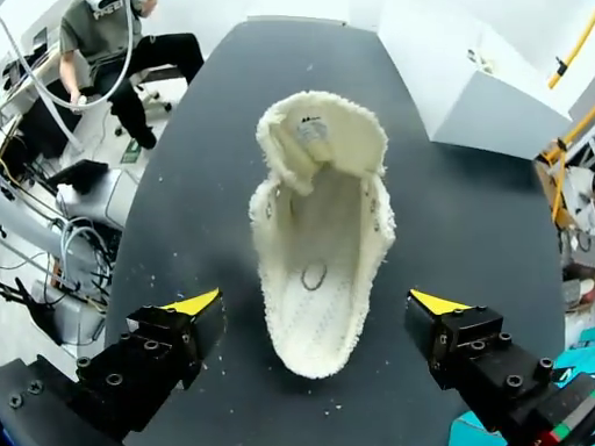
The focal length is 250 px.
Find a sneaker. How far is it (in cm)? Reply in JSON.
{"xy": [322, 236], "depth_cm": 24.3}
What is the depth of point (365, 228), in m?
0.192
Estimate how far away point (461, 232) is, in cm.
27.2
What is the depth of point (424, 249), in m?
0.257
